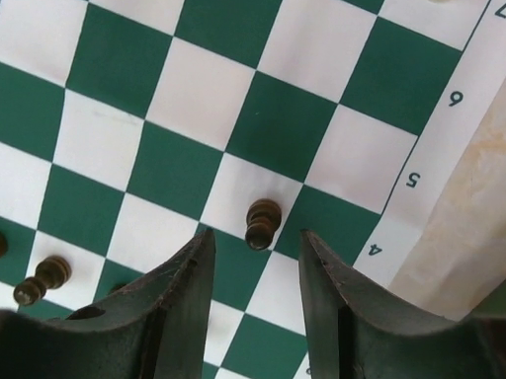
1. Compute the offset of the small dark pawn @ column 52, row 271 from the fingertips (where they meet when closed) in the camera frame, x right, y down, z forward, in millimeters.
-100, 22, 37
